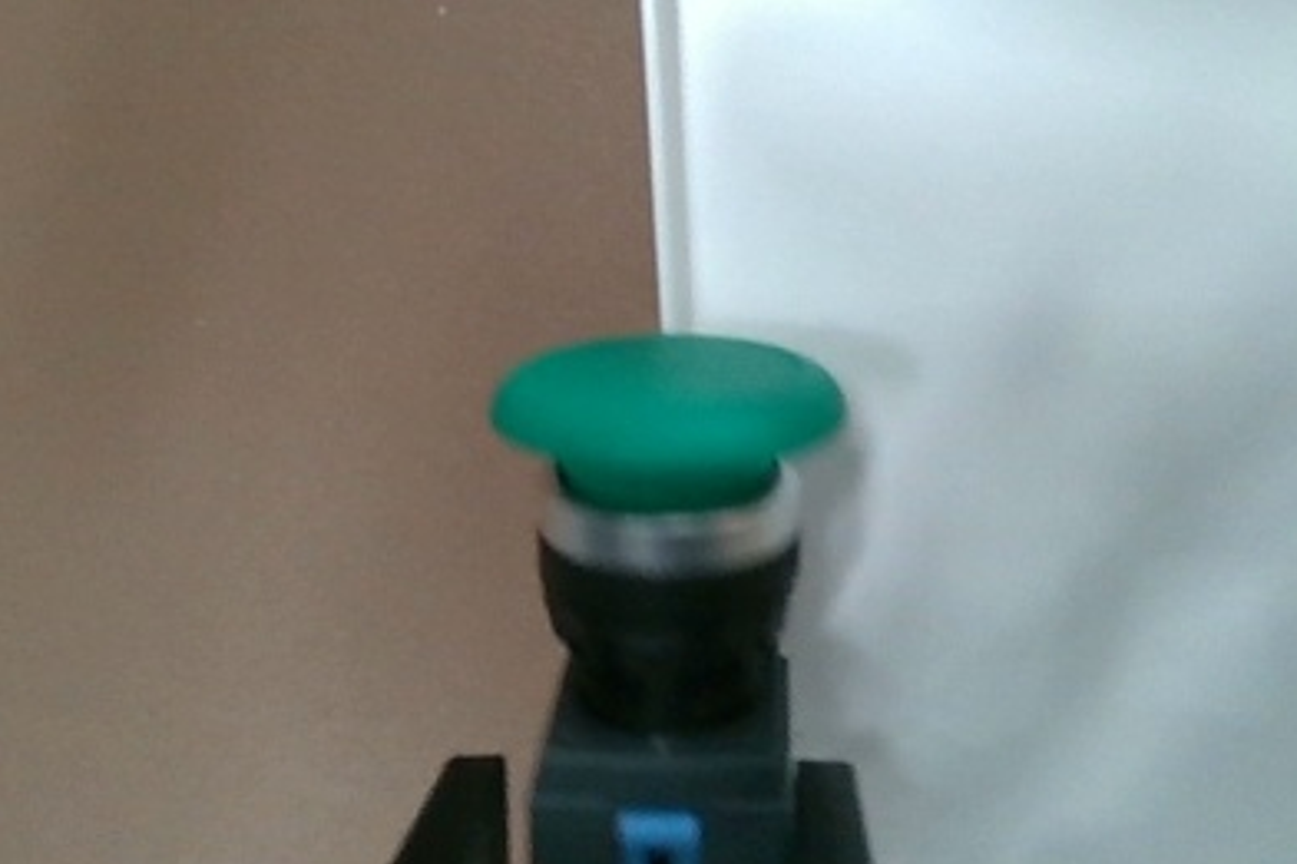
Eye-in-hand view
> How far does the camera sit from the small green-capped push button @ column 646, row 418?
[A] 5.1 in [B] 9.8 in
[A] 5.1 in
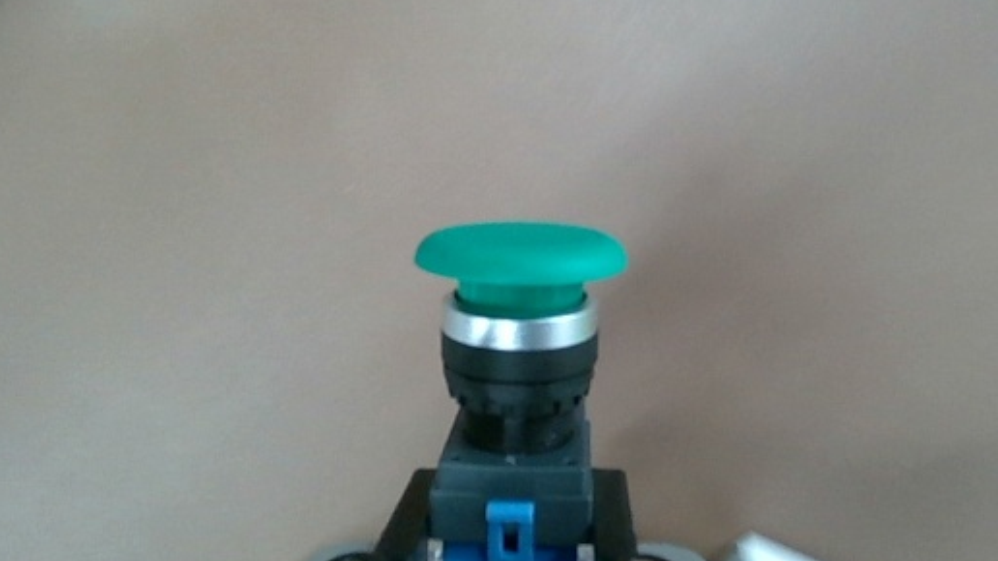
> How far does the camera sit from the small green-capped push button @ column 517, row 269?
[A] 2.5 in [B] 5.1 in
[B] 5.1 in
